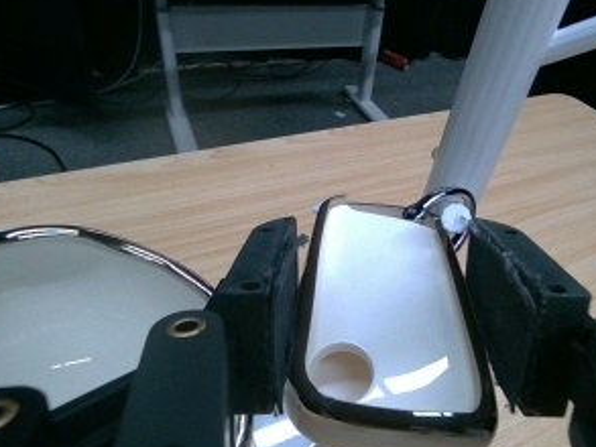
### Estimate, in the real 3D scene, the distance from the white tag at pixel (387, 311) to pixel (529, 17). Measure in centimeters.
8.8cm

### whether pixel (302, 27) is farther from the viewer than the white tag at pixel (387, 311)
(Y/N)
Y

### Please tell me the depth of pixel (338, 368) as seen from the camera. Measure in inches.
3.3in

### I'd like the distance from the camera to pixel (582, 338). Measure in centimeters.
6.7cm

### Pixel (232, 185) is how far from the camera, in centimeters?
37.1cm

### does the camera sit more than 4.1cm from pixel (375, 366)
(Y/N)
Y

